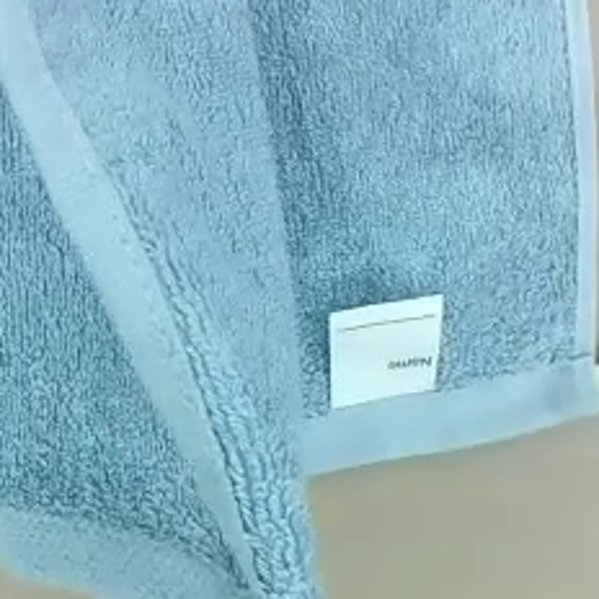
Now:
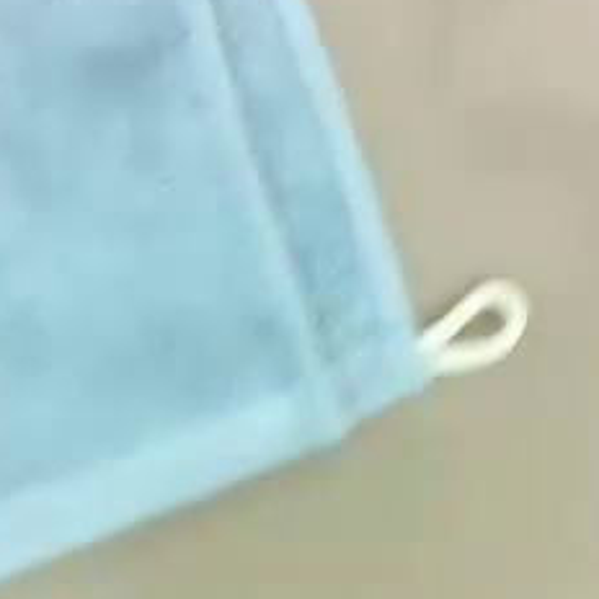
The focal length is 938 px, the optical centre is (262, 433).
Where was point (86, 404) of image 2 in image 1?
[295, 370]
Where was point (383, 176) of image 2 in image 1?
out of view
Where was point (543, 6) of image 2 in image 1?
out of view
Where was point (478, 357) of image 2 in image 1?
out of view
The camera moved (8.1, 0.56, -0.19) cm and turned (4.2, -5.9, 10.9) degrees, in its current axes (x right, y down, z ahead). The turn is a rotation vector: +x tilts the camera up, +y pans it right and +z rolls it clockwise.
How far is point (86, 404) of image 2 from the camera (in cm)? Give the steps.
Match in image 1: (295, 370)
Lens distortion: small
Without the rotation = (295, 370) rotated by (-4.2, 5.9, -10.9) degrees = (386, 424)
Shift in x = 386 - 86 = 300 px
Pixels from centre = 386 - 262 = 124 px
Depth = (focal length * move right - pixels from centre * move ahead) / shift = (938 * 8.1 - 124 * (-0.19)) / 300 = (7597.8 - (-23.56)) / 300 = 7621.36 / 300 = 25.4 cm
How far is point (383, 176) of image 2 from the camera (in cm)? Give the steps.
Match in image 1: out of view, so can't triangulate
Depth ≈ 24.8 cm
